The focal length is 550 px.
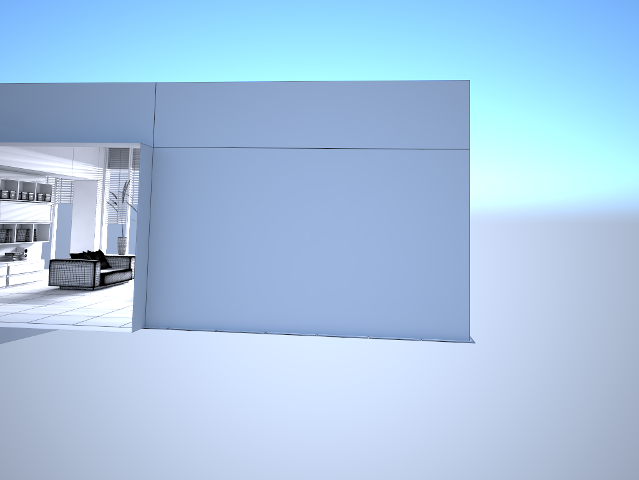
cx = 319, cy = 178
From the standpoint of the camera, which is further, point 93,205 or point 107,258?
point 93,205

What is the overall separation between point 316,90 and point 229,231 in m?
2.03

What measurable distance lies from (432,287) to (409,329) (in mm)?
563

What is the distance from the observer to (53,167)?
37.5 feet

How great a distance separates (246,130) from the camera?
6824 mm

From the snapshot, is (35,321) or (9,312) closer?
(35,321)

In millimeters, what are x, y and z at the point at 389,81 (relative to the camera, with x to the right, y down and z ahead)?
(845, -1178, 6680)

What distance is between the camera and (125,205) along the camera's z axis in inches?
531

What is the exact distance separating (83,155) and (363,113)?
8367 mm

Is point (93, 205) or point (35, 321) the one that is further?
point (93, 205)

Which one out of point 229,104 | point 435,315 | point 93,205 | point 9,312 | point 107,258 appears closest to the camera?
point 435,315

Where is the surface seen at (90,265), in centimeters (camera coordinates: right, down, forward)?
(-412, 156, 990)

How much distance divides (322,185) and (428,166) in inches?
50.4

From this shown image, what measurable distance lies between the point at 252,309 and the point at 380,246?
5.63ft

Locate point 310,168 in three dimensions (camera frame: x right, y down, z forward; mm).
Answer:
(-110, -125, 6697)

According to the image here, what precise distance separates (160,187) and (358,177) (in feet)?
8.12

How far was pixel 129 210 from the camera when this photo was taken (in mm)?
13427

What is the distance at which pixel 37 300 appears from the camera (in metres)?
8.65

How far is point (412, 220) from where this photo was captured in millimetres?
6514

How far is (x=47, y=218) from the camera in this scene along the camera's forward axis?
38.6 feet

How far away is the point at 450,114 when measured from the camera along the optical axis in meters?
6.57

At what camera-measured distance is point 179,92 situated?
22.8 ft

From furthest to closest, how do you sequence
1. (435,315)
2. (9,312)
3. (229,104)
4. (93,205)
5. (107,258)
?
(93,205)
(107,258)
(9,312)
(229,104)
(435,315)
